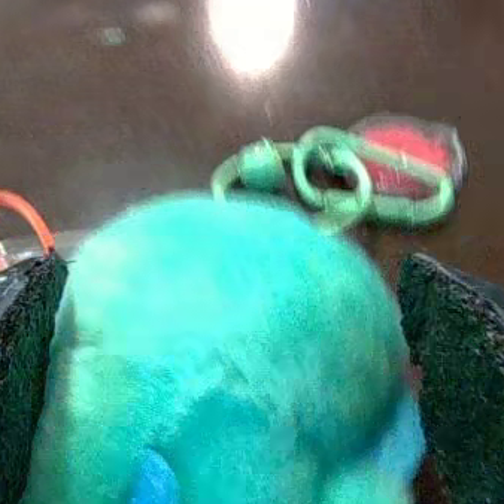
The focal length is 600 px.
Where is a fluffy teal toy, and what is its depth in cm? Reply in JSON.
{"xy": [228, 346], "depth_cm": 9.5}
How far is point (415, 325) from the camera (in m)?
0.102
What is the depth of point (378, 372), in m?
0.106
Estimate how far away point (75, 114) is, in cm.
21.0
